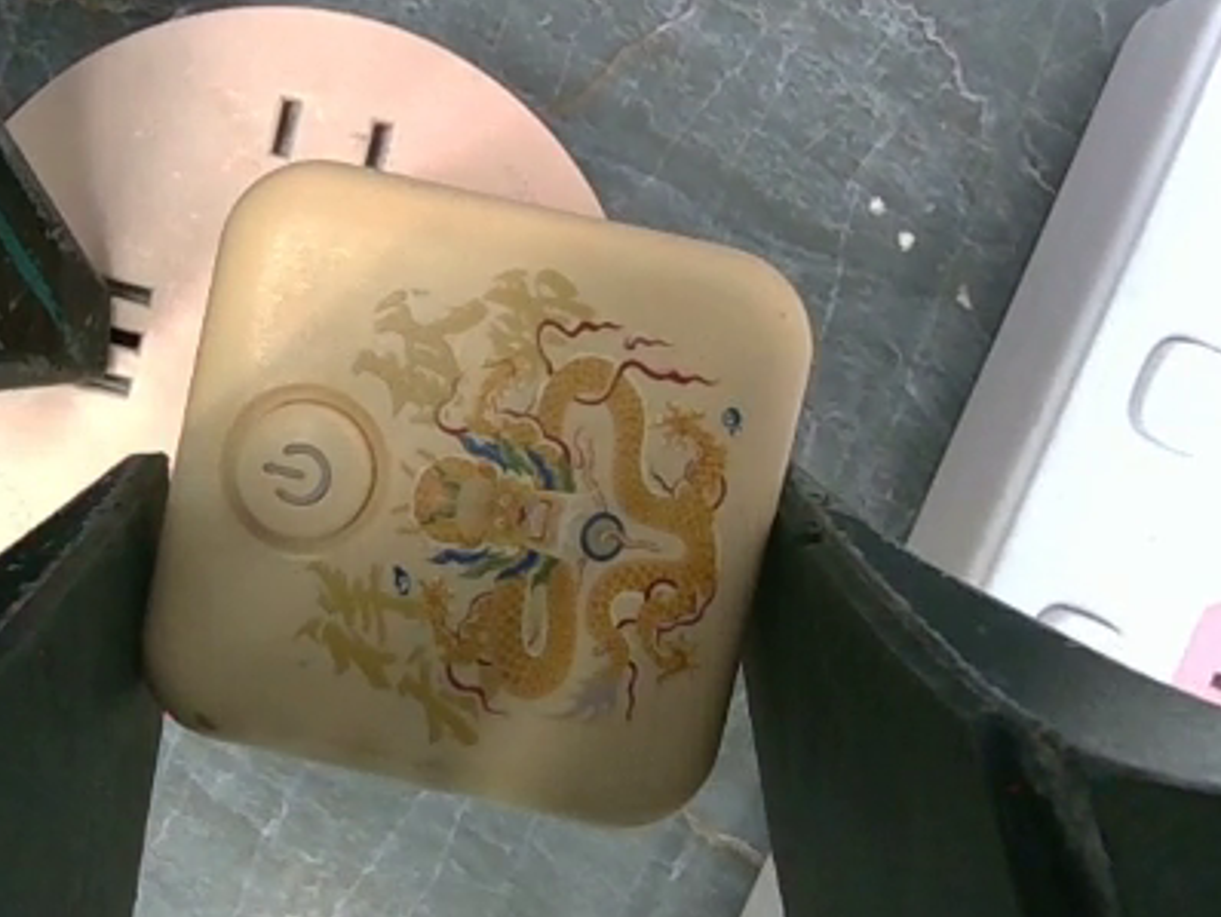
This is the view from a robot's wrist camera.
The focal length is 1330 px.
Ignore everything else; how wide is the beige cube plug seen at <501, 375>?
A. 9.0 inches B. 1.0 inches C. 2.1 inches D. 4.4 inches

C.

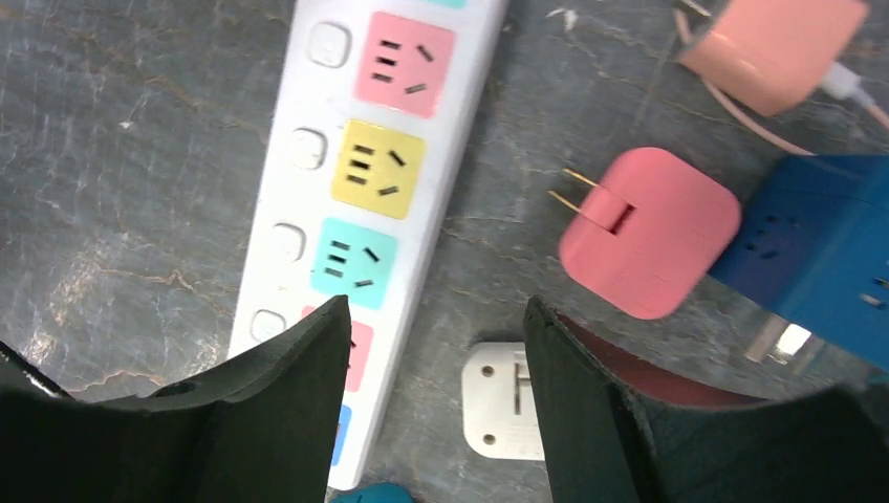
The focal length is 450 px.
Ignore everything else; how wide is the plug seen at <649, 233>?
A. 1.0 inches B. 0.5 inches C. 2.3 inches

C.

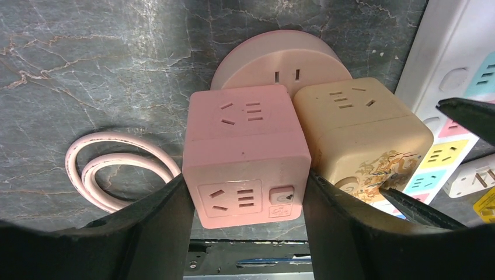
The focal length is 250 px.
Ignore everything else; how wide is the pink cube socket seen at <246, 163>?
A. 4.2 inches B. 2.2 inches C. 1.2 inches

B.

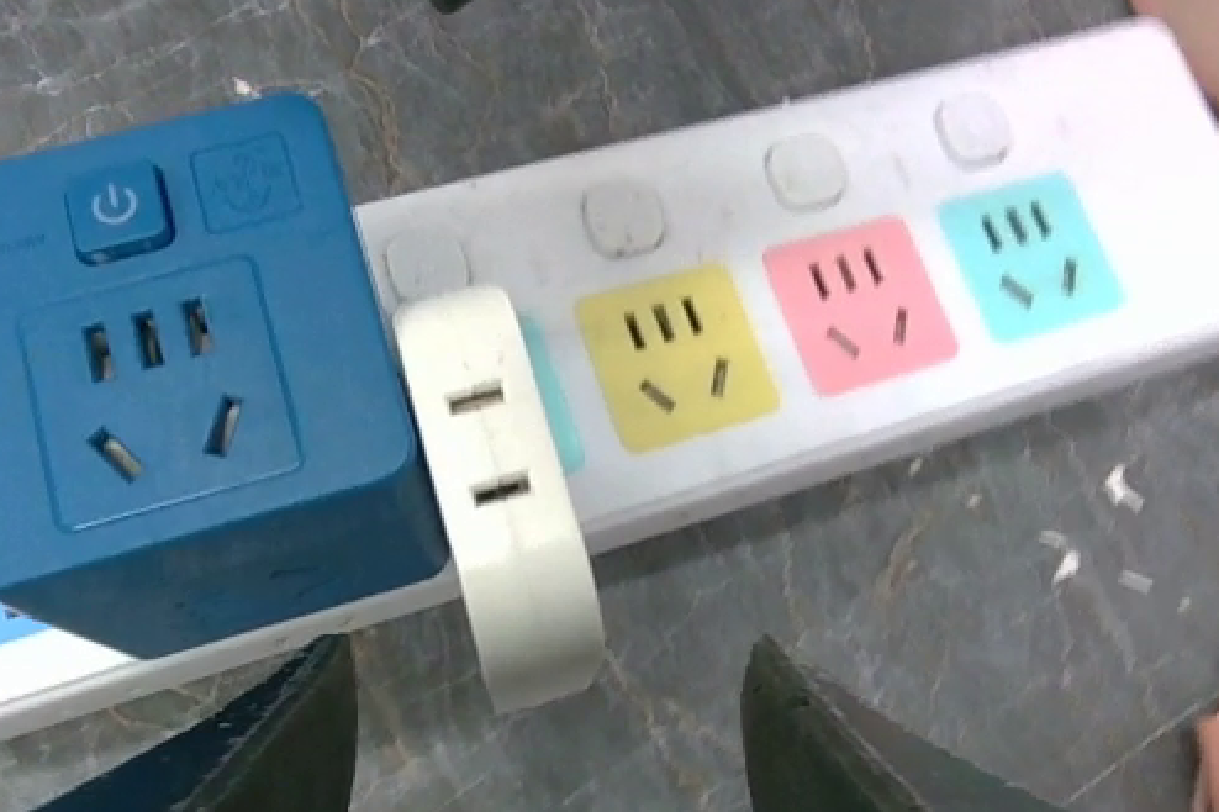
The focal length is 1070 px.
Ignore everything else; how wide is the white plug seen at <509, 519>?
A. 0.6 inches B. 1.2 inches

A.

